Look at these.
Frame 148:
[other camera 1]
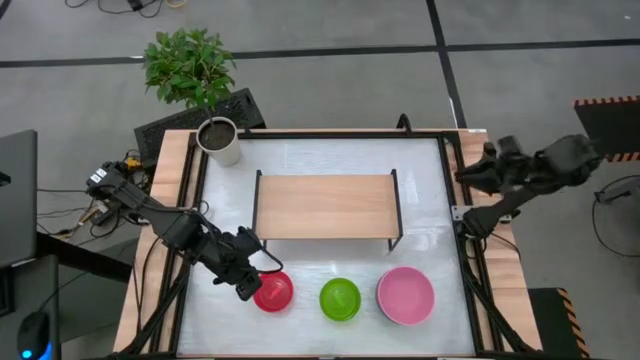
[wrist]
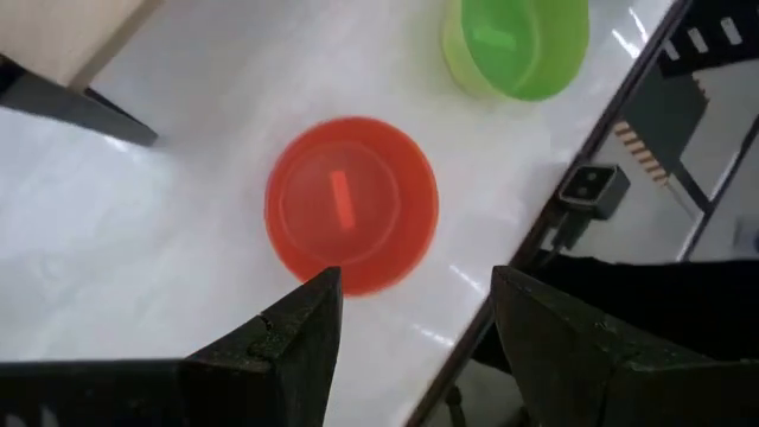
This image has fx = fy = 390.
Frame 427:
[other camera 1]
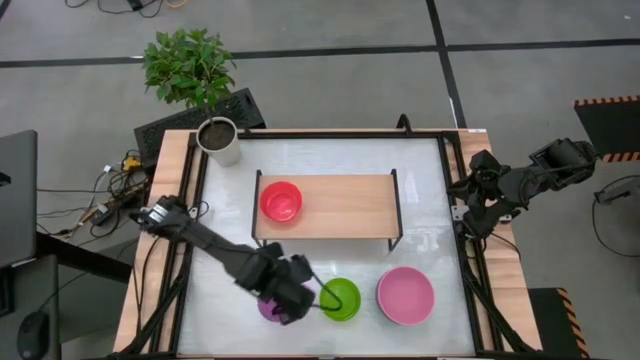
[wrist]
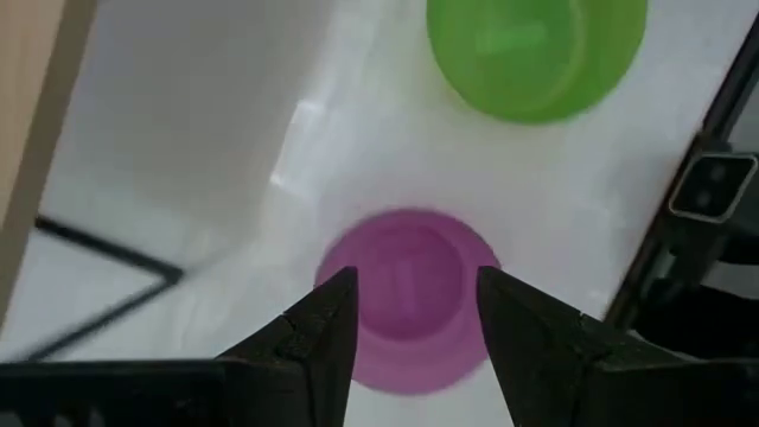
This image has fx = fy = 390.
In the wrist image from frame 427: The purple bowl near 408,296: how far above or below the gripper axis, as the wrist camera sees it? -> down: 9.0 cm
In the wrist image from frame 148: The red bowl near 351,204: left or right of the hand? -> left
